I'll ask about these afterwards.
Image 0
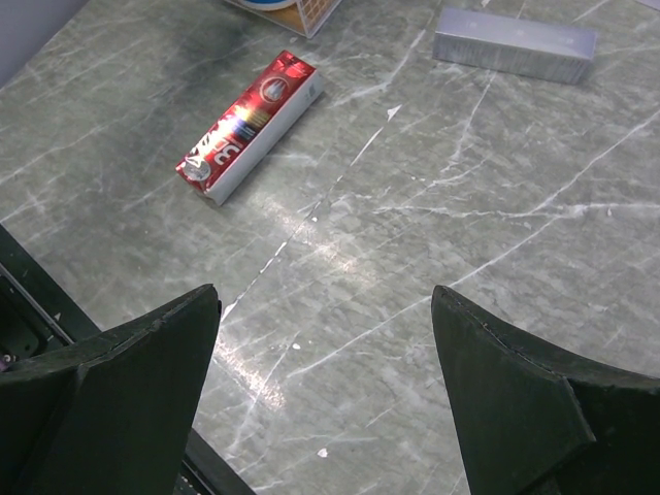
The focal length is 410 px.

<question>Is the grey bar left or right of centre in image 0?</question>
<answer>Right</answer>
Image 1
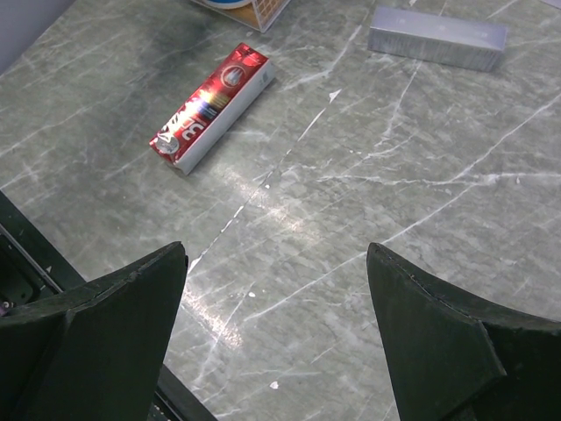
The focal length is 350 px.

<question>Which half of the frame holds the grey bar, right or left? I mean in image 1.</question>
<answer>Right</answer>
